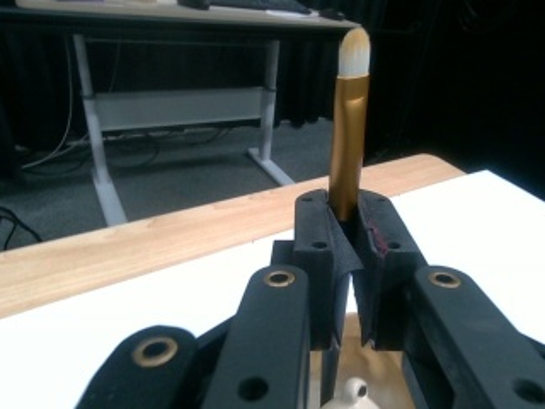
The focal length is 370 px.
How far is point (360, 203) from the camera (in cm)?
10.6
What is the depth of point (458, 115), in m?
1.366
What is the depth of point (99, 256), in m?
0.331
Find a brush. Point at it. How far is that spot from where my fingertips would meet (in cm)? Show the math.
Where the fingertips would meet: pixel (335, 229), depth ≈ 11.4 cm
Brush: pixel (348, 128), depth ≈ 9.3 cm
Ahead = object depth − fingertip depth = 9.3 − 11.4 = -2.1 cm
Right of the fingertips ≈ 0.2 cm
Down from the fingertips ≈ -2.7 cm
Distance = √(ahead² + right² + down²) = √((-2.1)² + 0.2² + (-2.7)²) = 3.4 cm
